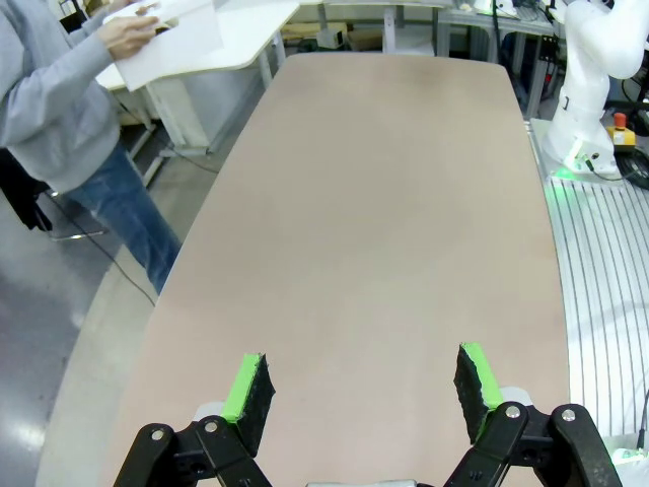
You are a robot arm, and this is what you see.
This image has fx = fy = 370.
> Give me the depth of point x=455, y=225. Report lengths in cm. Roughly is fine.
55cm
> Identify whichever of point x=77, y=85 and point x=311, y=129 lies farther from the camera.
Point x=311, y=129
> Camera-to-point x=549, y=96 range in cm? Roughly is fine.
222cm
> Which is more close to camera, point x=369, y=238 or point x=563, y=98?
Point x=369, y=238
> Could you estimate how far point x=61, y=222 is from the camera in cm? Roughly is fine.
210cm
